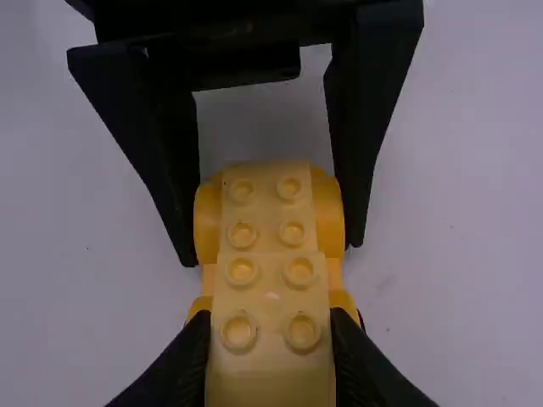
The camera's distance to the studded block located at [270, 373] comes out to 8.1 centimeters.
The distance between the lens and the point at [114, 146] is 17.5 centimeters.
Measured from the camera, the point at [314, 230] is 10.7 centimeters away.
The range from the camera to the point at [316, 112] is 17.8 centimeters.
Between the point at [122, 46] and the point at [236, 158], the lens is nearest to the point at [122, 46].
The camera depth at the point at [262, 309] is 8.9 centimeters.
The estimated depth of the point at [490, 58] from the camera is 19.0 centimeters.
